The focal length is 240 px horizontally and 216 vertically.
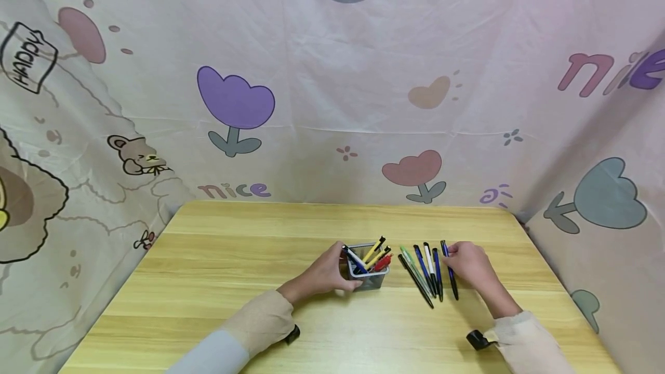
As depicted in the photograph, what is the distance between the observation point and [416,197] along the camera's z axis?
72.3 centimetres

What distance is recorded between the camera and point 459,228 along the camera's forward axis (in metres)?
0.685

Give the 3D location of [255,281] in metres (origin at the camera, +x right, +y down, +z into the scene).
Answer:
(-0.191, 0.242, 0.549)

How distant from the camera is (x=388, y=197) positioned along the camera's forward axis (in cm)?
71.6

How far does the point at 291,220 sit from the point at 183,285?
29.5 cm

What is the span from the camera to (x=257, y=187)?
68.7cm

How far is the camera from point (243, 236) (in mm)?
644

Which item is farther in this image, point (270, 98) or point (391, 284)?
point (391, 284)

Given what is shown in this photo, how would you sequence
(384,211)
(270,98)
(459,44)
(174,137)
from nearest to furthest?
(459,44) → (270,98) → (174,137) → (384,211)

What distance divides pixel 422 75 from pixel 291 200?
0.498m

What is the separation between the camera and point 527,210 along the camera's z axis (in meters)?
0.696

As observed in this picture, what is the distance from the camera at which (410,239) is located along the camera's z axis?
0.647 meters

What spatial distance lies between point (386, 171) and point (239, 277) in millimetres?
454

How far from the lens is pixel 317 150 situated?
22.25 inches

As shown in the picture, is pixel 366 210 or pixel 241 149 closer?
pixel 241 149

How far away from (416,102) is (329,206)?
0.409m

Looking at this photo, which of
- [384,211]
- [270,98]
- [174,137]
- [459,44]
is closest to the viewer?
[459,44]

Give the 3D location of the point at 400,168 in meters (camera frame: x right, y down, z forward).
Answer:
(0.157, -0.050, 0.613)

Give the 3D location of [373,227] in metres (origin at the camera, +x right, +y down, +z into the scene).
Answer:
(0.098, 0.130, 0.678)

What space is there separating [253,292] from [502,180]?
2.311 feet

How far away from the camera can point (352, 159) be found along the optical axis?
0.586 m

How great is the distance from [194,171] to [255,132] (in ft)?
0.787
